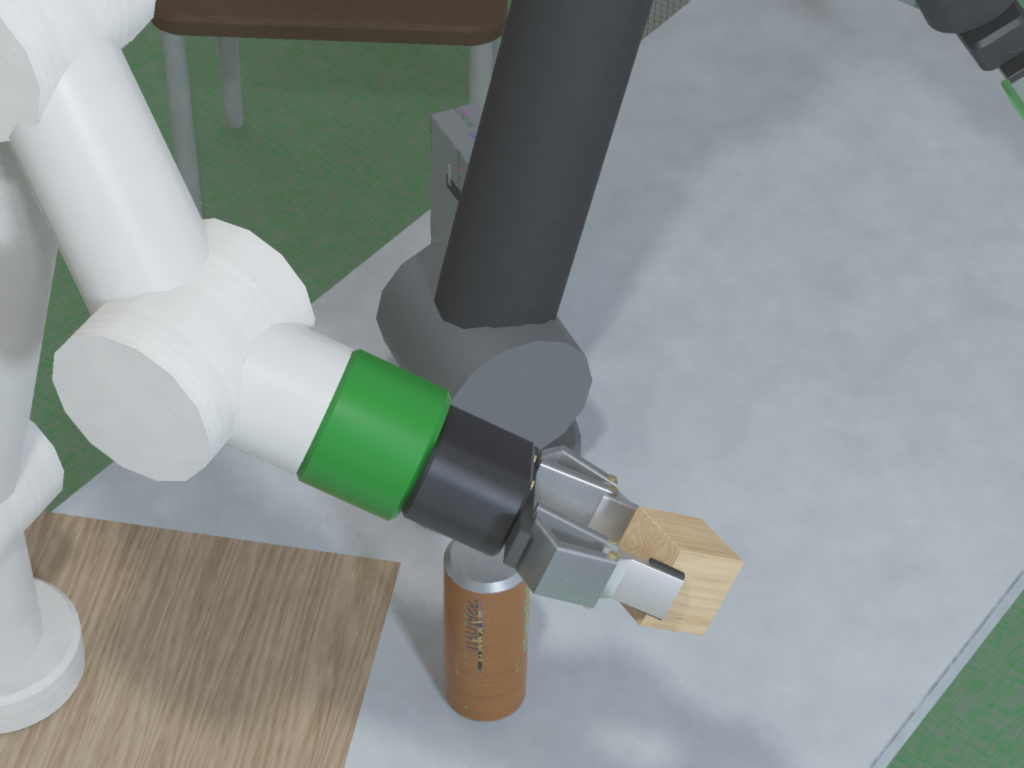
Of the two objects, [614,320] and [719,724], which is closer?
[719,724]

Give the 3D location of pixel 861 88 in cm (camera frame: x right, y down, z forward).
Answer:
(30.3, -25.6, 188.0)

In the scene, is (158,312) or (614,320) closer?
(158,312)

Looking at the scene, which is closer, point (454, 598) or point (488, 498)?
point (488, 498)

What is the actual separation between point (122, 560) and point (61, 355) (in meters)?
0.522

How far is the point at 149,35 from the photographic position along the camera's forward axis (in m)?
3.389

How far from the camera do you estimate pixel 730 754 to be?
4.482 ft

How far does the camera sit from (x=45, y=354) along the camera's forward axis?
2.862 m

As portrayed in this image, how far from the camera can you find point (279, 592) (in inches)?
57.26

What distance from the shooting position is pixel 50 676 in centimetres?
135.7

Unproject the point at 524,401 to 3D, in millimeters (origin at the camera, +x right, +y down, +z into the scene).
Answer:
(8, 11, 1422)

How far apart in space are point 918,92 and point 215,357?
3.490 feet

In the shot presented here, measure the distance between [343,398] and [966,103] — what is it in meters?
1.035

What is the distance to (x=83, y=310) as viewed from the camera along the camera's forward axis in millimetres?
2926

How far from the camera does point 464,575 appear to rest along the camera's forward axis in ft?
4.239

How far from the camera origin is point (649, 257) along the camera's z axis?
1.712 m

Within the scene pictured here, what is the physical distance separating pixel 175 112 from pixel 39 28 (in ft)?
5.943
